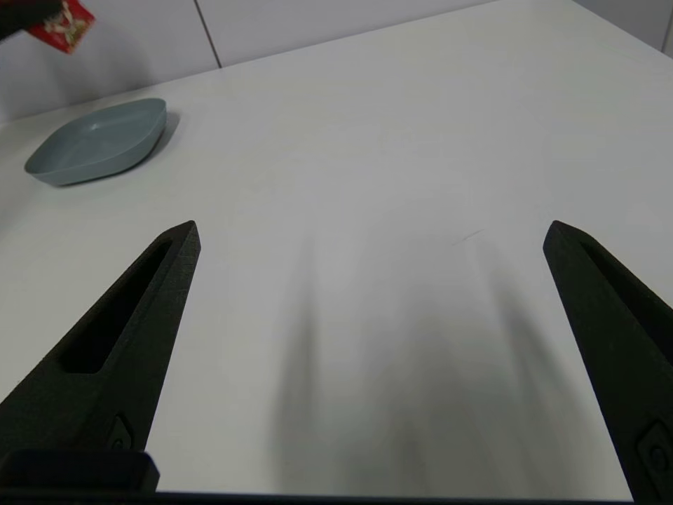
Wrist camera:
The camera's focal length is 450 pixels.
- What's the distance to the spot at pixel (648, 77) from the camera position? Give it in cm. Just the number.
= 38.6
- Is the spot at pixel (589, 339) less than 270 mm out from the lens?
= Yes
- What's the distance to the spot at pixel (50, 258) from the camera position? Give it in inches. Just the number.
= 13.7
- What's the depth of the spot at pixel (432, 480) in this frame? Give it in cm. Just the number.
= 18.5
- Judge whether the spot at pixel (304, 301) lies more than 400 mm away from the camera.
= No
